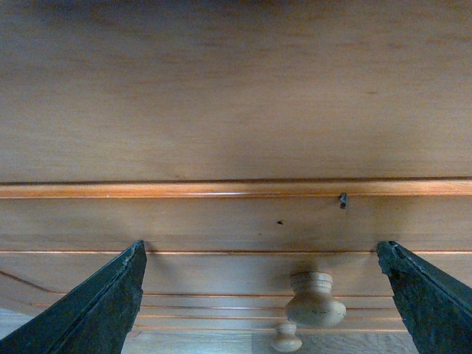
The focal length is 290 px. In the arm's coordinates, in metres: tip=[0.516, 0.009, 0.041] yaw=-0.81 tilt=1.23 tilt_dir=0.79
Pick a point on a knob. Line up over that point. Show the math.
Knob: pixel (316, 306)
Spot straight below the gripper: (259, 246)
Offset right in the image: about 0.021 m
Offset up in the image: about -0.012 m
Image right, in the arm's axes = (cos(yaw), sin(yaw)) = (cos(-0.81), sin(-0.81)) = (0.689, -0.724)
Image up, in the arm's axes = (-sin(yaw), cos(yaw)) = (0.724, 0.689)
Move = offset right * image right + offset up * image up = 0.021 * (0.689, -0.724) + (-0.012) * (0.724, 0.689) = (0.006, -0.023) m
New position = tip + move = (0.516, 0.009) + (0.006, -0.023) = (0.522, -0.014) m
Distance to move = sqrt(0.006^2 + (-0.023)^2) = 0.024 m
Lined up before the move (within 0.02 m)? 0.024 >= 0.02, so no
